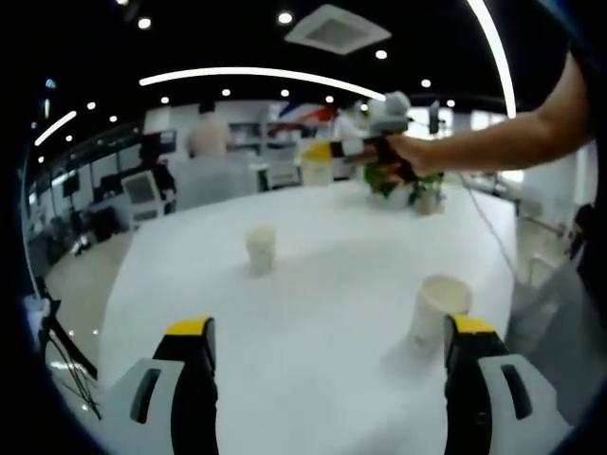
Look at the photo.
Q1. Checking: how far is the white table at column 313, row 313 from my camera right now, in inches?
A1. About 12 inches

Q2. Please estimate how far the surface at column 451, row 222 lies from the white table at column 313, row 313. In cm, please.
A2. About 69 centimeters

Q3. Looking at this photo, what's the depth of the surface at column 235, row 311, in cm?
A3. About 30 centimeters

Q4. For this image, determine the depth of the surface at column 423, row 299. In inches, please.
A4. About 8 inches

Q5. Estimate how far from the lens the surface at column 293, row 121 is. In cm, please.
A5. About 514 centimeters

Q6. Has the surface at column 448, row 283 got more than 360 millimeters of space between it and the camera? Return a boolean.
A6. False

